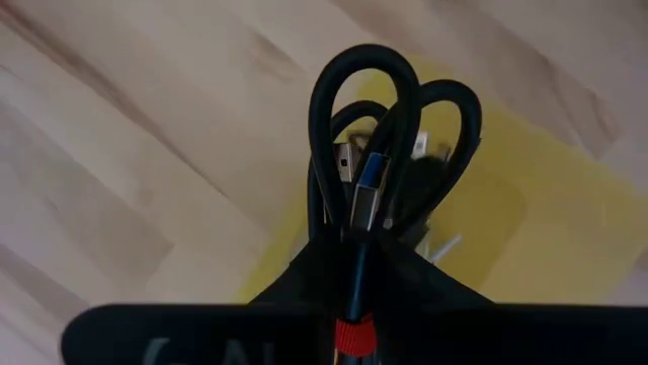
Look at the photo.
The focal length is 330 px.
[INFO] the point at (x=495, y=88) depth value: 8 inches
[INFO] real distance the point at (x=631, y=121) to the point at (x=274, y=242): 9 inches
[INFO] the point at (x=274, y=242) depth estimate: 8 inches
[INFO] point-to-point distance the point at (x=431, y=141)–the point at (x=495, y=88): 2 inches
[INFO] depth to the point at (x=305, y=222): 8 inches
